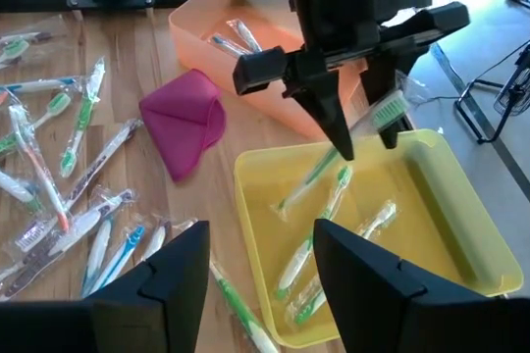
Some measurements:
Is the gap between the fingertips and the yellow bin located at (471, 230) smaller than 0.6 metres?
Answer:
Yes.
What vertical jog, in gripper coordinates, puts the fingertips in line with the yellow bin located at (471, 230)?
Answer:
Down: 0.121 metres.
